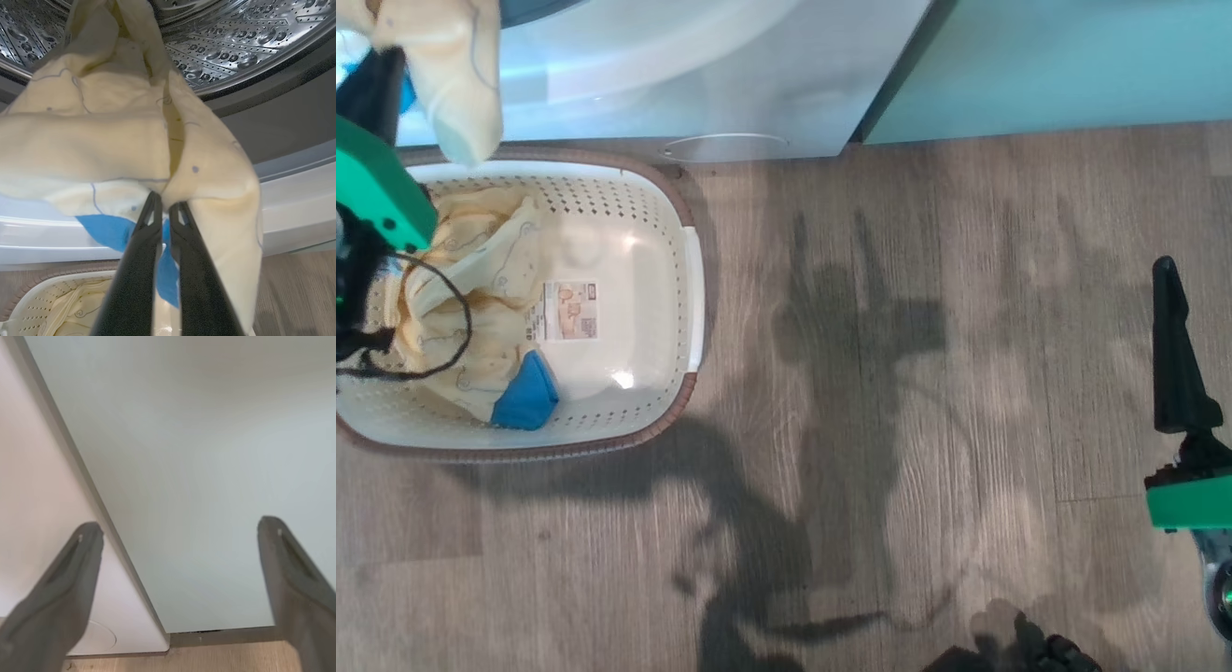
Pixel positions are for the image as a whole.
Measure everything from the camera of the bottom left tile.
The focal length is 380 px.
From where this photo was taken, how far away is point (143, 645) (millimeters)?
491mm
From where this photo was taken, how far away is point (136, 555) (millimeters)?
353mm
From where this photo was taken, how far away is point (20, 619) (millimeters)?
77mm
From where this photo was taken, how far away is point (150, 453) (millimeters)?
268mm
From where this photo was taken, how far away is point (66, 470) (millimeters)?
284mm
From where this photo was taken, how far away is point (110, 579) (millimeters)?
386mm
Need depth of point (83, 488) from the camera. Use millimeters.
299mm
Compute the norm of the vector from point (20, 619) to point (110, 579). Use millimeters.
315mm
